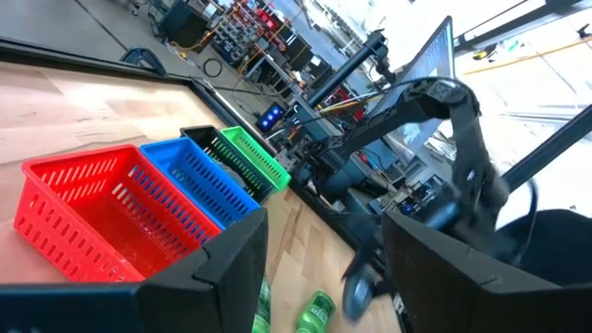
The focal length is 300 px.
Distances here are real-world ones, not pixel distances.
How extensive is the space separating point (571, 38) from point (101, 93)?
3.901m

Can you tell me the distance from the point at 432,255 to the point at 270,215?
55.1 centimetres

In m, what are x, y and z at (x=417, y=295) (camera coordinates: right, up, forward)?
(0.032, -0.034, 0.081)

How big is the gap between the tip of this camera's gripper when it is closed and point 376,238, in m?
0.413

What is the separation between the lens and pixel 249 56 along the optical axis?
13.760 feet

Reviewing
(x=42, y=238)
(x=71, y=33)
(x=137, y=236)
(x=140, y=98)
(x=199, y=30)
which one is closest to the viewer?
(x=42, y=238)

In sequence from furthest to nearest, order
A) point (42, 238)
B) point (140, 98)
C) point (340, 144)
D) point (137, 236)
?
point (340, 144), point (140, 98), point (137, 236), point (42, 238)

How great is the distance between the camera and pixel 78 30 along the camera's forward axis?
229.8 centimetres

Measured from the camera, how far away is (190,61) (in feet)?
11.423

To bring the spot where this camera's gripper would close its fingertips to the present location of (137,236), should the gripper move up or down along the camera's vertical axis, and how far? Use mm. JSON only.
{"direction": "down", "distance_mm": 51}

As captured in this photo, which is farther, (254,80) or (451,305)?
(254,80)

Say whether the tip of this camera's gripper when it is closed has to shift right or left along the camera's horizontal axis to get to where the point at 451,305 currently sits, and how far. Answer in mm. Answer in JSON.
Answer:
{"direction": "right", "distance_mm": 24}

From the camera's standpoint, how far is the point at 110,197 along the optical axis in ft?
1.045

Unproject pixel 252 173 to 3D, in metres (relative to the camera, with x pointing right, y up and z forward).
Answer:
(-0.087, -0.007, 0.562)

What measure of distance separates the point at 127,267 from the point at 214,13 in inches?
176.47

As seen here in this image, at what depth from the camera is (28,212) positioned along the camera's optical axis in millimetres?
220

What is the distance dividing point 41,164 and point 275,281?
0.326 meters

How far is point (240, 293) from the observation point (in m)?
0.073

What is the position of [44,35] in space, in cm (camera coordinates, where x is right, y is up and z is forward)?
(-166.5, 88.1, 194.6)

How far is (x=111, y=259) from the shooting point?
21.4cm

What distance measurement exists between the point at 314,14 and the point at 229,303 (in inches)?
173.67

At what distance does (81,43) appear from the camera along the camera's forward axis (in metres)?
2.211

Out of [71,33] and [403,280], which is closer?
[403,280]

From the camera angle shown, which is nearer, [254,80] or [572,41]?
[572,41]

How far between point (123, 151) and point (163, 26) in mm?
3907

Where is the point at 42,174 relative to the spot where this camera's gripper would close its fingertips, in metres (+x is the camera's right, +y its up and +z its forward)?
(-0.207, 0.016, 0.118)

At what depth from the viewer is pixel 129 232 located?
0.310 meters
